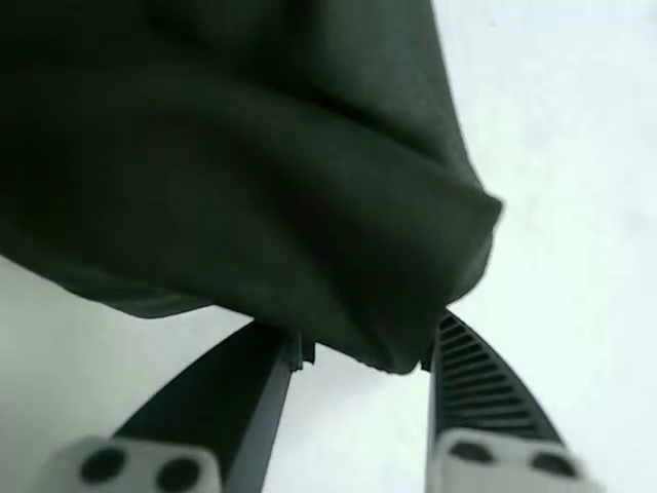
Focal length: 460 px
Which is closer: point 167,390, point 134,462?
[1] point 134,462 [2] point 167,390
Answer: [1] point 134,462
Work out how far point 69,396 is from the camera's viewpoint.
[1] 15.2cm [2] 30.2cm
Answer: [1] 15.2cm
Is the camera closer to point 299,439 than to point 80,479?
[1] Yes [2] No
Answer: [2] No
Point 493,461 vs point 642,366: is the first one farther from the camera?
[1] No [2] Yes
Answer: [1] No
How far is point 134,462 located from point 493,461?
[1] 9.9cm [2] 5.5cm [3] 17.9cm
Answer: [2] 5.5cm
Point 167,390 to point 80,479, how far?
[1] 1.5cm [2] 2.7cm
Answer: [2] 2.7cm
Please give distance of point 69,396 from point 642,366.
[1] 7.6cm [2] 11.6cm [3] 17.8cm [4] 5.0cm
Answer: [3] 17.8cm
